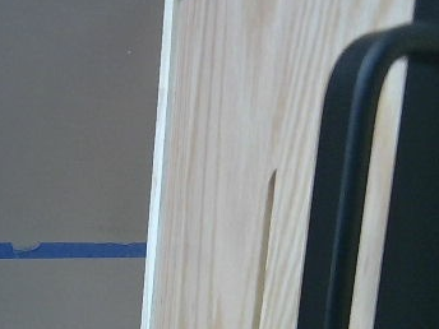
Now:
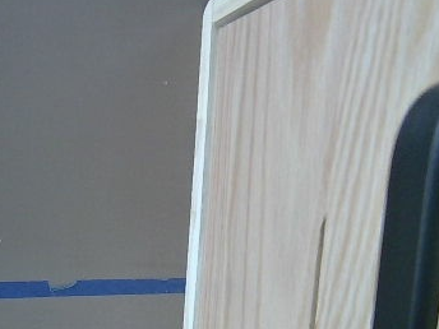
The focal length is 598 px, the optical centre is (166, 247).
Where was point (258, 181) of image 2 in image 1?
[214, 145]
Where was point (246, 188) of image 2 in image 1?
[203, 152]
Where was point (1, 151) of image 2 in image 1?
out of view
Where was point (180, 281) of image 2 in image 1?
[141, 245]
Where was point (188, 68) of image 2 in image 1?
[150, 38]
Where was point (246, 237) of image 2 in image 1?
[203, 199]
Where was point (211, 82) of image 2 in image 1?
[172, 52]
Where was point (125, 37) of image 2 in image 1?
[89, 6]
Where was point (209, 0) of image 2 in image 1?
out of view
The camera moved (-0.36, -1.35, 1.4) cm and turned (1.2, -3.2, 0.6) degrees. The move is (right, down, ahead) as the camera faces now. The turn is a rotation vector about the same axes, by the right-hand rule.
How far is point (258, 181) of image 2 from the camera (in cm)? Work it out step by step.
Same point in image 1: (214, 145)
Lens distortion: small
Without the rotation = (214, 145) rotated by (-1.2, 3.2, -0.6) degrees = (247, 157)
Parallax in y = 157 - 181 = -24 px
Pixels from centre = 157 - 247 = -90 px
Depth = (focal length * move down - pixels from centre * move ahead) / parallax = (598 * (-1.35) - (-90) * 1.4) / (-24) = (-807.3 - (-126)) / (-24) = -681.3 / (-24) = 28.4 cm
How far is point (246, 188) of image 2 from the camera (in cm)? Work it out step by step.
Same point in image 1: (203, 152)
Lens distortion: small
Without the rotation = (203, 152) rotated by (-1.2, 3.2, -0.6) degrees = (236, 164)
Parallax in y = 164 - 188 = -24 px
Pixels from centre = 164 - 247 = -83 px
Depth = (focal length * move down - pixels from centre * move ahead) / parallax = (598 * (-1.35) - (-83) * 1.4) / (-24) = (-807.3 - (-116.2)) / (-24) = -691.1 / (-24) = 28.8 cm
